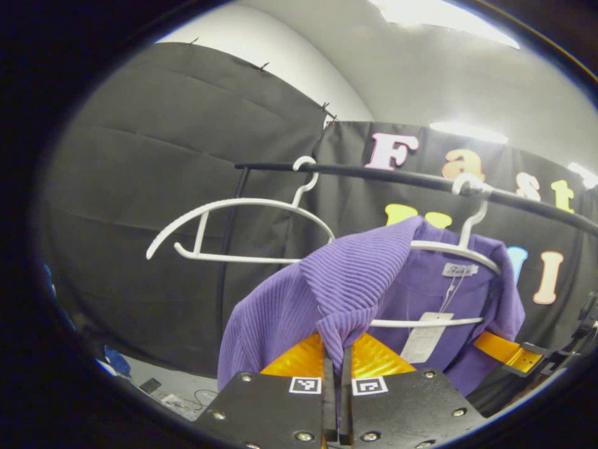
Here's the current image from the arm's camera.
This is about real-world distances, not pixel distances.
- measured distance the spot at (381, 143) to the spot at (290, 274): 117.6 centimeters
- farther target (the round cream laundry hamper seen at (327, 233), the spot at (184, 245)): can't see any round cream laundry hamper
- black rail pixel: (406, 178)
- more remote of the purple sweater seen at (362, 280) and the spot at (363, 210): the spot at (363, 210)
